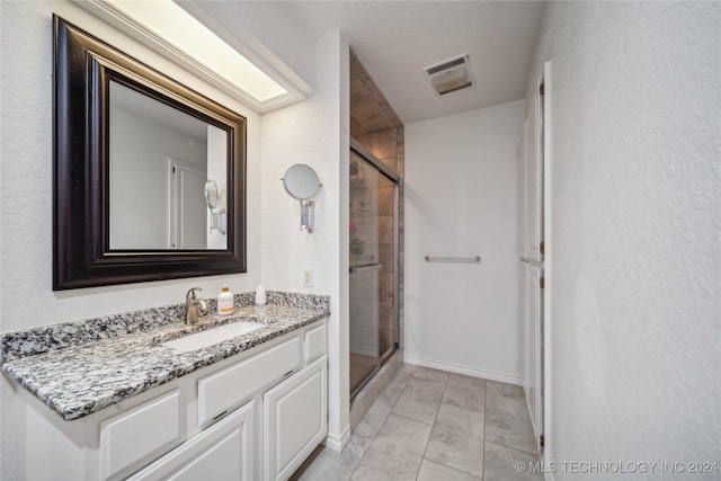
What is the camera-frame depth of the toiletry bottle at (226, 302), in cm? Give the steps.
Opposite edges: (225, 285), (225, 314)
True span parallel to the image plane ~ 16.5 cm
Span in the image = 314 - 285 = 29 px
Focal length ~ 260 px
Distance = focal length * true span / span in the image = 260 * 16.5 / 29 = 147.9 cm
